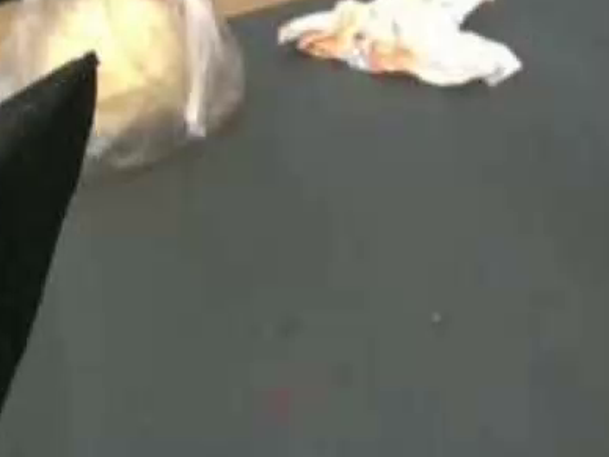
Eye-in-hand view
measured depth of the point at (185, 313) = 27.3 centimeters
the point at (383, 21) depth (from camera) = 39.9 centimeters
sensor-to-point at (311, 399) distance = 23.9 centimeters
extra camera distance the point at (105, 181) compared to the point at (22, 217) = 23.6 centimeters
